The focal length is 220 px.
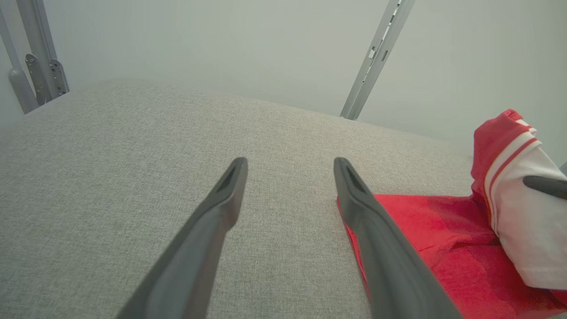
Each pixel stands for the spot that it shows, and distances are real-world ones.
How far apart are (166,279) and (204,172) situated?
19.3 centimetres

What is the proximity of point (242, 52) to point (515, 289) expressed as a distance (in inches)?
29.64

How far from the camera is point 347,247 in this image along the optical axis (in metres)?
0.209

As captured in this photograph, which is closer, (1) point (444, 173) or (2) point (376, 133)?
(1) point (444, 173)

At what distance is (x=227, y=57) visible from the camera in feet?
2.238

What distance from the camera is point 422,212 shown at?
26.0cm

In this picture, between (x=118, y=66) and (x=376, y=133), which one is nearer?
(x=376, y=133)

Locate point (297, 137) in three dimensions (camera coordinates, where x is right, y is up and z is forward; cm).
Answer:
(2.2, 2.3, 34.3)

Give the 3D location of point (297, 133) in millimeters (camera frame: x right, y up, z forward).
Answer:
(23, 30, 354)

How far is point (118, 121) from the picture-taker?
0.916 feet

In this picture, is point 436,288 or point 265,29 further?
point 265,29

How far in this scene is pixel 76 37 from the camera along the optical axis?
2.022 ft

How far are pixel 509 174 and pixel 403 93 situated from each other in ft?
2.166

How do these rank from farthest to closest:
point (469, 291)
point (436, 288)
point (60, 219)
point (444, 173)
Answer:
point (444, 173), point (469, 291), point (60, 219), point (436, 288)

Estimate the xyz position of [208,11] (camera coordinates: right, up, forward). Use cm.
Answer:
(-21.5, 40.2, 60.7)

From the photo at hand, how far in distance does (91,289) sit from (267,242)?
13.0 centimetres

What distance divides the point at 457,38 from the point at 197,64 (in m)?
0.853

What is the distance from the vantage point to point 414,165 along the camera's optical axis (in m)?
0.367

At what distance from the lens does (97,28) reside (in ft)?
1.995

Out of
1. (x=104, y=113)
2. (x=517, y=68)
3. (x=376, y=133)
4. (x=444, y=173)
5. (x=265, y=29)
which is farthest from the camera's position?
(x=517, y=68)

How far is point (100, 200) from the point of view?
186 millimetres

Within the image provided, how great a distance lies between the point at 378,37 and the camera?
2.208ft

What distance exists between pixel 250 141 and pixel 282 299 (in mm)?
197
